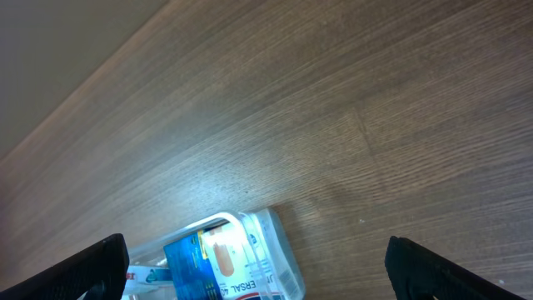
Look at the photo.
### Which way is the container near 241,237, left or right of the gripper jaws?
Left.

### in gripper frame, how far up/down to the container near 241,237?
0.136 m down.

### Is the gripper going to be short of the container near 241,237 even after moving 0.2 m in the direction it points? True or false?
False.

